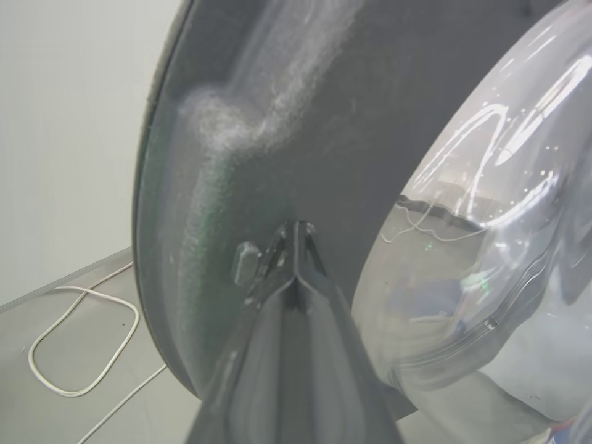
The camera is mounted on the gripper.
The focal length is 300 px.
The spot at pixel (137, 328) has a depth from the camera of 709mm.
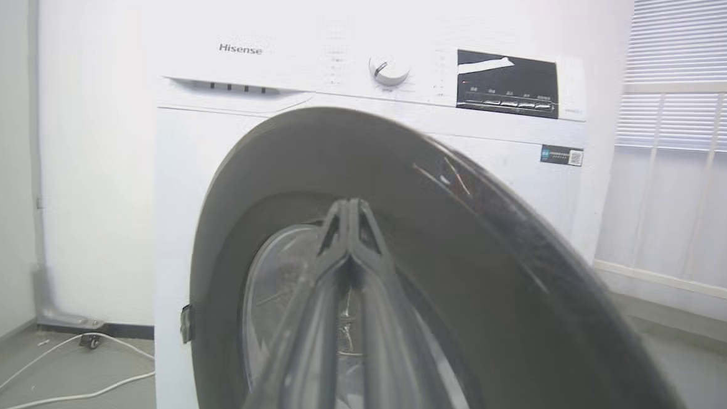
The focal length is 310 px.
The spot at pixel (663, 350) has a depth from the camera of 1249mm.
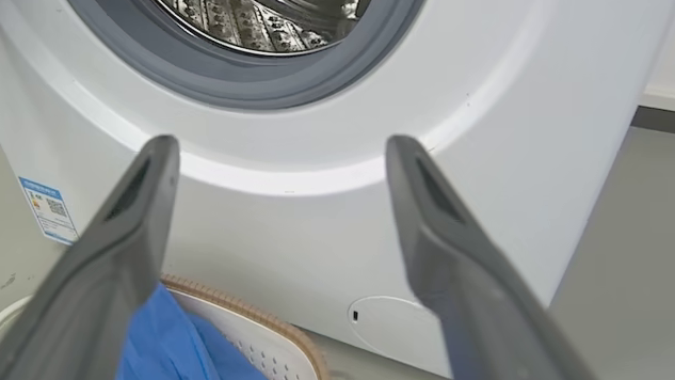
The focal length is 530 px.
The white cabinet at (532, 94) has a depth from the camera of 345mm.
